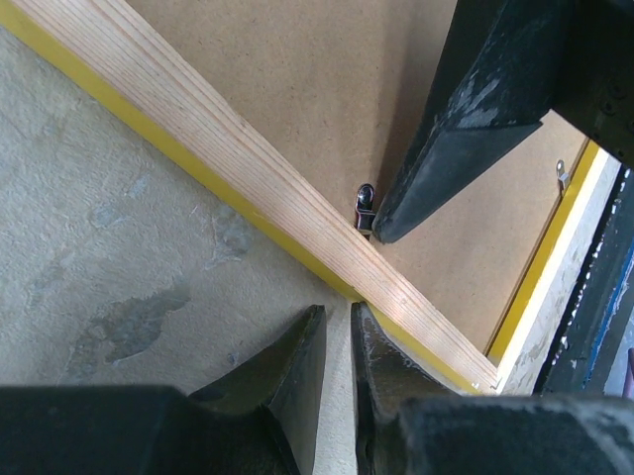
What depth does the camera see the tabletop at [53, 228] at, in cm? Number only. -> 10.3
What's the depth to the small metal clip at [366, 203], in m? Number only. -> 0.145
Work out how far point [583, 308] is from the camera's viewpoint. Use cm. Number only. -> 29.8
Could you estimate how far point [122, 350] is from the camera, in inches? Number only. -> 4.6
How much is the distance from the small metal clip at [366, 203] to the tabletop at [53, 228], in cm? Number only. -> 8.8
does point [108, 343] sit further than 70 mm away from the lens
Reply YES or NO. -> YES
